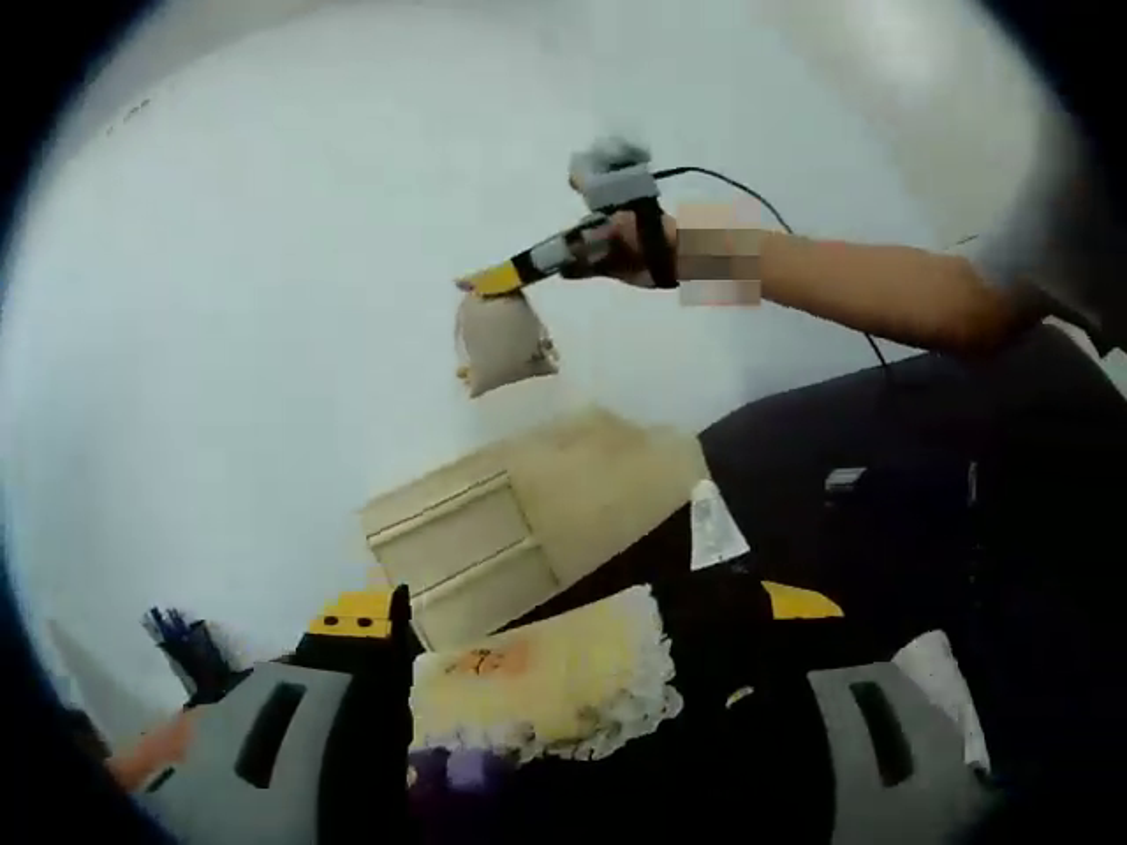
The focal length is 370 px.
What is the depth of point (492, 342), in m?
0.338
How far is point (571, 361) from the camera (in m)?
0.599
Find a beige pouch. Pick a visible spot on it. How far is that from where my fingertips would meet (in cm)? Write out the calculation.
Where the fingertips would meet: at (562, 565), depth ≈ 12.4 cm
Beige pouch: at (506, 347), depth ≈ 34.2 cm
Ahead = object depth - fingertip depth = 34.2 - 12.4 = 21.8 cm
Right of the fingertips ≈ -5.7 cm
Down from the fingertips ≈ -12.0 cm
Total distance = sqrt(ahead^2 + right^2 + down^2) = sqrt(21.8^2 + (-5.7)^2 + (-12.0)^2) = 25.5 cm
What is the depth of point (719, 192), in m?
0.619
